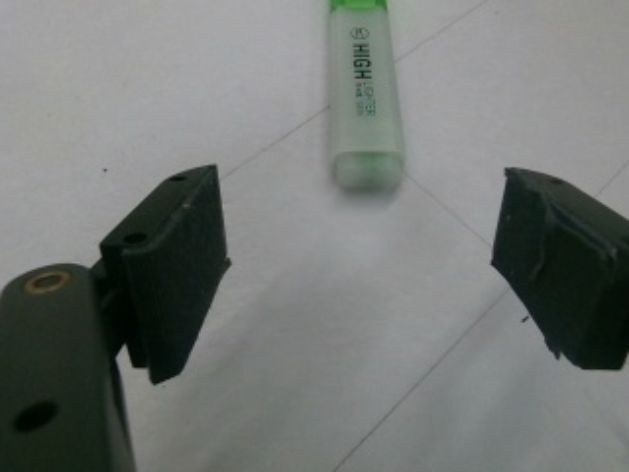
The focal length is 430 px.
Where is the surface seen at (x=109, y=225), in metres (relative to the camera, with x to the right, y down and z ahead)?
(-0.069, -0.004, 0.145)

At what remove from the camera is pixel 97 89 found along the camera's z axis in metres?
0.17

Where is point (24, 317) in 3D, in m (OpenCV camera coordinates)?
(-0.045, 0.013, 0.067)

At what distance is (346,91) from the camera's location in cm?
15.3

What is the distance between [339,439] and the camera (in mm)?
113

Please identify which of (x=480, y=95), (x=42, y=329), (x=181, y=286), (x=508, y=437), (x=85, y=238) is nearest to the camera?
(x=42, y=329)

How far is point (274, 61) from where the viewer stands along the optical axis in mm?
178

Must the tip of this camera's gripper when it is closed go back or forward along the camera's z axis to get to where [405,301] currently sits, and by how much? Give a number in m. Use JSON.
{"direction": "forward", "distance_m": 0.023}

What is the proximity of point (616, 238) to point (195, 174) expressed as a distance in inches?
3.41

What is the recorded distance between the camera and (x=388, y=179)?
0.464 ft

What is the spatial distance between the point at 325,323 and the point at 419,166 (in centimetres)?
6.7

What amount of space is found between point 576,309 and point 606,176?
9.7 centimetres

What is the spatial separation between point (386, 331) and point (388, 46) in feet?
0.36

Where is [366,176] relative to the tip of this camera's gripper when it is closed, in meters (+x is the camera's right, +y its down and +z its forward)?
(0.008, -0.015, 0.033)

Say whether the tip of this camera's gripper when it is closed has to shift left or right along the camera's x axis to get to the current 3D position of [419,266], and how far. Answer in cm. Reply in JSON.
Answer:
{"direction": "right", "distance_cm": 2.4}

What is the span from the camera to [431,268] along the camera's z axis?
5.31 inches

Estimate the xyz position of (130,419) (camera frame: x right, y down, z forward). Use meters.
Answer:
(-0.050, 0.050, 0.117)

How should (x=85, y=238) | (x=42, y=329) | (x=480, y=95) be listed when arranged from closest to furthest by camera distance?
(x=42, y=329) → (x=85, y=238) → (x=480, y=95)

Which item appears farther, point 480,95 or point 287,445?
point 480,95

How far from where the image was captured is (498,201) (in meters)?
0.15

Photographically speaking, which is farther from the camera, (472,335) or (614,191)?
(614,191)

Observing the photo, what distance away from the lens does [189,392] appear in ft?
0.39

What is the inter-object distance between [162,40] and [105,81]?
0.100 ft

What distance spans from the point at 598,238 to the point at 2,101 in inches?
8.09

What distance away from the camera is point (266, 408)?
0.12m

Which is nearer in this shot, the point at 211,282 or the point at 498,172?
the point at 211,282

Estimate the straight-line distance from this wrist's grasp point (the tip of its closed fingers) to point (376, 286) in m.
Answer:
0.03
